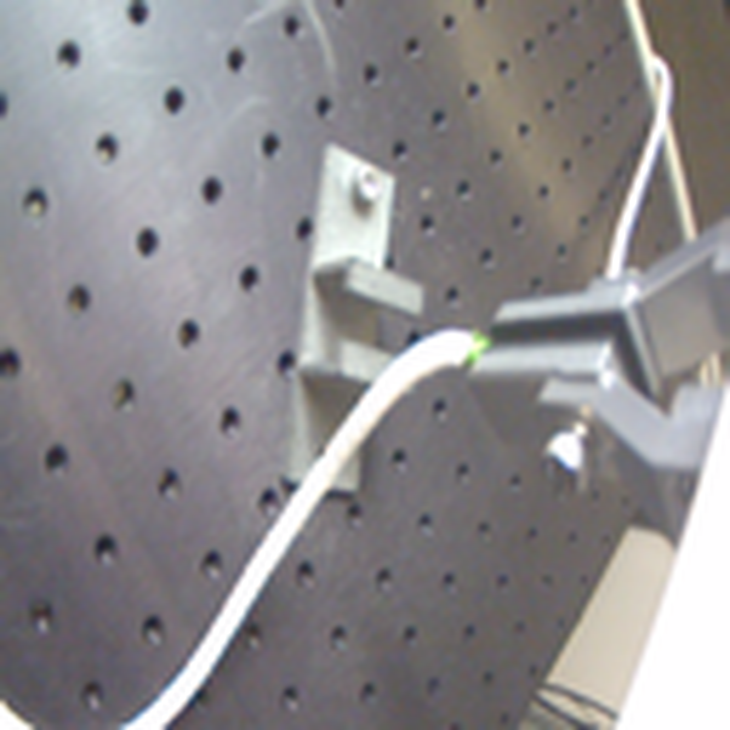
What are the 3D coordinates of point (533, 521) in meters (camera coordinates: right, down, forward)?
(0.079, 0.055, 0.280)

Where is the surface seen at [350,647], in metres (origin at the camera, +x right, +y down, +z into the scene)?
(-0.007, 0.079, 0.218)

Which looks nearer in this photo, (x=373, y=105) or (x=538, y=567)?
(x=373, y=105)

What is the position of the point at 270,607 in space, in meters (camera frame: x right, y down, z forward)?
(-0.034, 0.061, 0.198)

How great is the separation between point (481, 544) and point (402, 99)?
146 mm

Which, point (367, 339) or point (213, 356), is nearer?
point (213, 356)

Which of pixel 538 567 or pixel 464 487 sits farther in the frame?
pixel 538 567

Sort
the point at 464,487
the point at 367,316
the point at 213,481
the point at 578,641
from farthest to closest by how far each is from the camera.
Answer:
the point at 578,641 > the point at 464,487 > the point at 367,316 > the point at 213,481

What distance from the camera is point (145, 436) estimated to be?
0.172m

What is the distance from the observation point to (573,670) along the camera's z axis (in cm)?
116.2

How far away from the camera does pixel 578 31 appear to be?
0.302 m

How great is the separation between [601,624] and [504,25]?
1181 millimetres

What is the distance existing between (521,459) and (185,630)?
0.535 ft

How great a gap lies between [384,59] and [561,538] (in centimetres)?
19.5

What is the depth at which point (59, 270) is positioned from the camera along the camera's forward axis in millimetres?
156

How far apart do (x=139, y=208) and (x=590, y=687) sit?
3.925 ft

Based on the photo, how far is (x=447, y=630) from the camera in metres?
0.247

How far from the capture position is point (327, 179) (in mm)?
206

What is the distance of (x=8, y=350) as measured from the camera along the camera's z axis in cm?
15.1

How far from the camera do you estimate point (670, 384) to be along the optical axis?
0.358 meters

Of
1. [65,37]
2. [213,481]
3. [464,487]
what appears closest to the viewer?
[65,37]

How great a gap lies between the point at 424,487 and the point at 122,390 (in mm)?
120

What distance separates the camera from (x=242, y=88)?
188 mm
